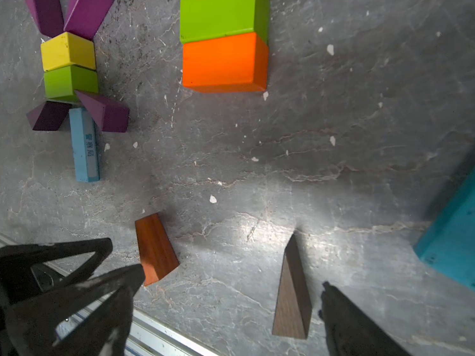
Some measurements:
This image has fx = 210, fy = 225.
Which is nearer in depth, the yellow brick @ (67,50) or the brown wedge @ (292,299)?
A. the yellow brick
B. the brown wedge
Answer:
B
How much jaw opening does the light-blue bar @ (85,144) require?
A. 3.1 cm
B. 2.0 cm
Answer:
A
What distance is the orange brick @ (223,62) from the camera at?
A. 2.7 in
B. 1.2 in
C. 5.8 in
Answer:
C
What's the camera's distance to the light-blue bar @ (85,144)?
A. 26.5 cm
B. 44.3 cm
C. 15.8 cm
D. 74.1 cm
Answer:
A
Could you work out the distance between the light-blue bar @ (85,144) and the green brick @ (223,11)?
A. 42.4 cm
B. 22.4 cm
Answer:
B
